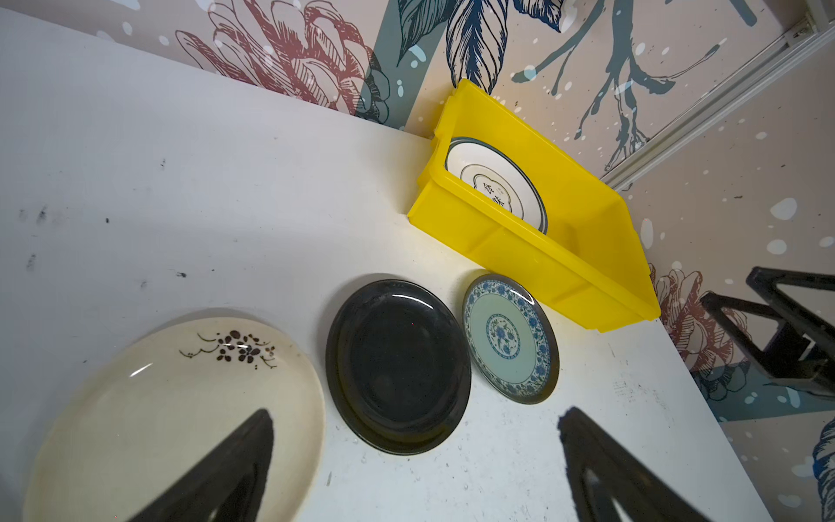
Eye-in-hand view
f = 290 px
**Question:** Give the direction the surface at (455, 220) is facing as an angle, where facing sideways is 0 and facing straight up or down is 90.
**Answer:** 7 deg

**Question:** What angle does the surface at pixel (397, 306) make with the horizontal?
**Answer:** 25 deg

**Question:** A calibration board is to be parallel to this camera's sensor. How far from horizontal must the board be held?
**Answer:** 42 deg

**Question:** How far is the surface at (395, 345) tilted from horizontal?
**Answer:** 4 deg

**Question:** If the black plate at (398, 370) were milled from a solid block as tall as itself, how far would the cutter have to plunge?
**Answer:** 0.6 inches

